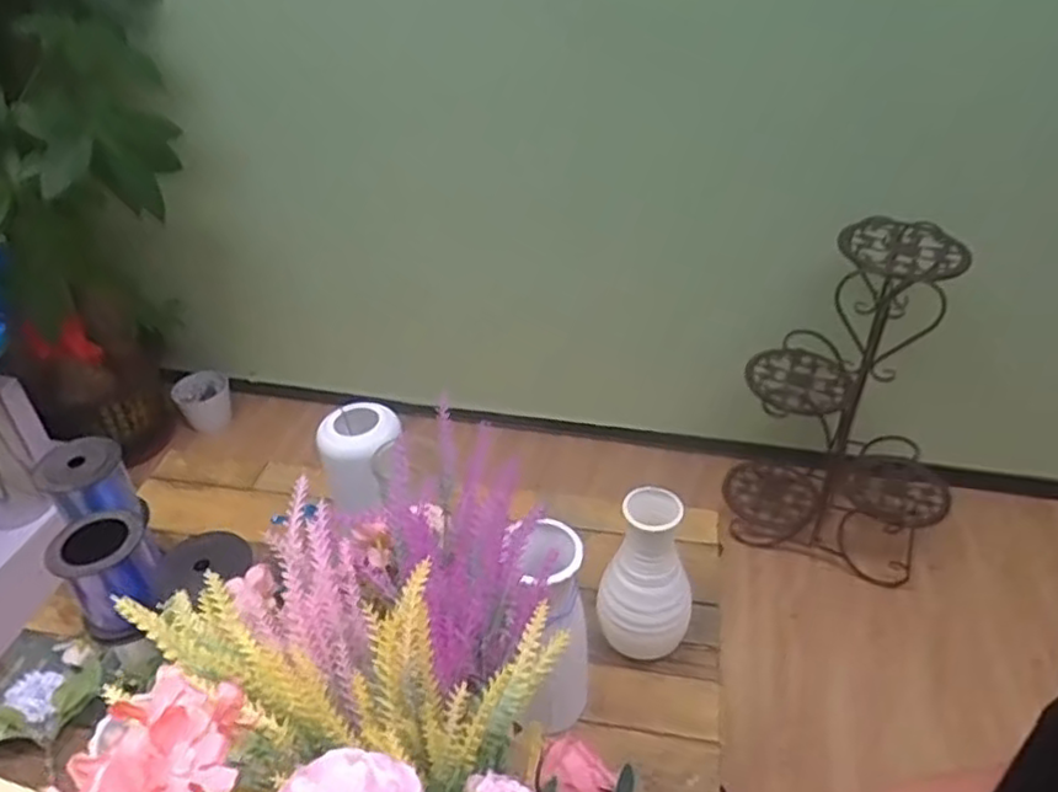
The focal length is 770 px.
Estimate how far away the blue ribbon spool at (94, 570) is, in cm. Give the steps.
Edge pixels: (105, 511), (104, 643)
Real size ≈ 13.5 cm
Apparent size = √((105 - 104)² + (643 - 511)²) = 132 px
Depth = focal length × real size / apparent size = 770 × 13.5 / 132 = 78.8 cm
